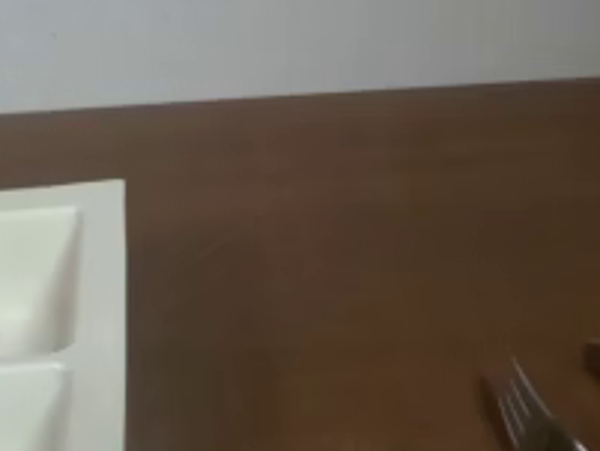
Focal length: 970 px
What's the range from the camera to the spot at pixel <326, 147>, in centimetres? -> 56.1
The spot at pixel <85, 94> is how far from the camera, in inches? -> 23.9
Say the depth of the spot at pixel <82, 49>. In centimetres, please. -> 59.2
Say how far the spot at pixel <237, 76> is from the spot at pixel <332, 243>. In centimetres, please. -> 18.1
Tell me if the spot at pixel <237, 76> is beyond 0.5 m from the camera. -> yes
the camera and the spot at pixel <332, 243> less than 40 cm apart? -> no
